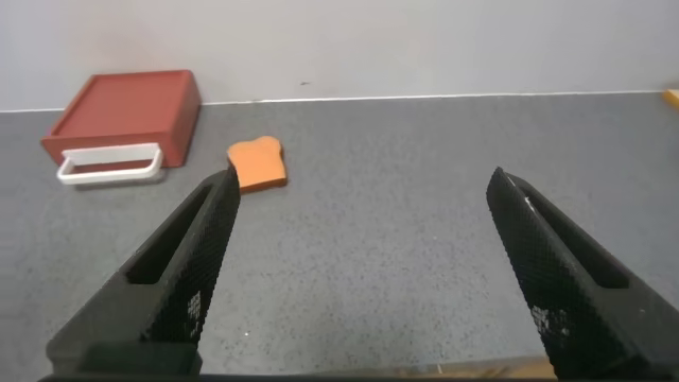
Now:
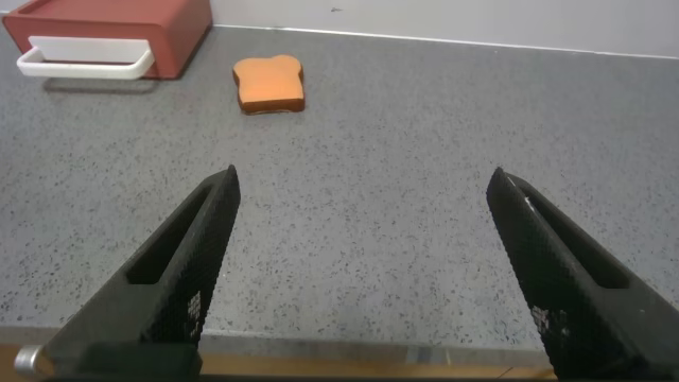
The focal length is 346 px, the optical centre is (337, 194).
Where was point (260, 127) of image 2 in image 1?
[255, 206]
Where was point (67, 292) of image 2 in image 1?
hidden
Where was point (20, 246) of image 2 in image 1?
hidden
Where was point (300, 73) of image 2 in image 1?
[281, 152]
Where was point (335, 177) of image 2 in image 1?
[317, 244]
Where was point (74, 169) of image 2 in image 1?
[119, 261]
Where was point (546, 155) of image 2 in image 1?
[476, 203]
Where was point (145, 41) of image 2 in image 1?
[155, 144]
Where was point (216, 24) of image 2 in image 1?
[204, 103]
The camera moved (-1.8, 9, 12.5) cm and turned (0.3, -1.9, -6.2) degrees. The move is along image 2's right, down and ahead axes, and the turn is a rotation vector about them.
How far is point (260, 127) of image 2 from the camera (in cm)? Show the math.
Match in image 1: (255, 206)
Lens distortion: small
Corrected for the turn = (255, 206) rotated by (-0.3, 1.9, 6.2) degrees = (266, 199)
Disparity in y = 199 - 127 = 72 px
Pixels from centre = 199 - 194 = 5 px
Depth = (focal length · move down - pixels from centre · move ahead) / disparity = (346 · 9 - 5 · 12.5) / 72 = (3114 - 62.5) / 72 = 3051.5 / 72 = 42.4 cm
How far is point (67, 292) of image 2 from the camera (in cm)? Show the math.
Match in image 1: hidden, so can't triangulate
Estimated depth ≈ 26.7 cm
